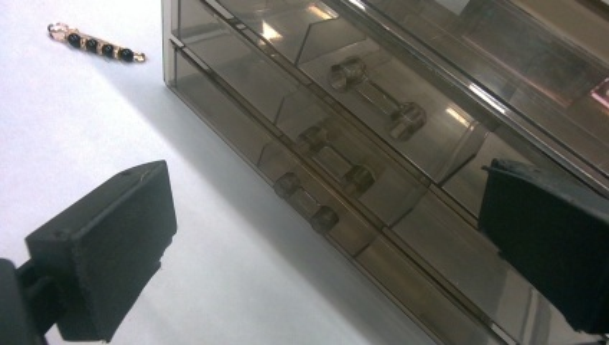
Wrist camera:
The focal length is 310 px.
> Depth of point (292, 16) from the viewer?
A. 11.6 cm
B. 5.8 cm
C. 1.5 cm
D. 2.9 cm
A
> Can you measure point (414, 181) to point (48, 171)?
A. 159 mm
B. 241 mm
A
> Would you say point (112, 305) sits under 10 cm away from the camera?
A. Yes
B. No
A
